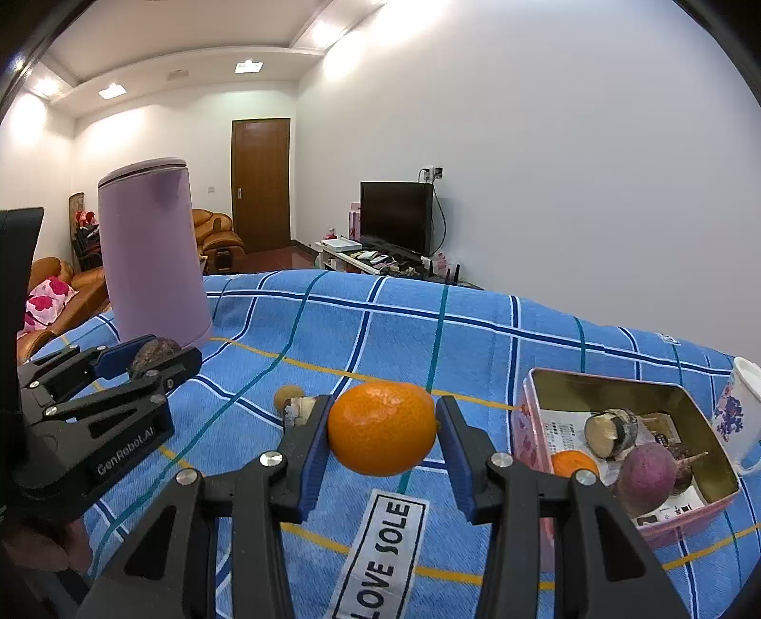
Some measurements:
the tin at x=533, y=395 or the orange at x=382, y=427 nearer to camera
From the camera's viewpoint, the closer of the tin at x=533, y=395 and the orange at x=382, y=427 is the orange.
What width must the gripper clear to close on the orange at x=382, y=427 in cm? A rough figure will do.
The true width of the orange at x=382, y=427 is 4 centimeters.
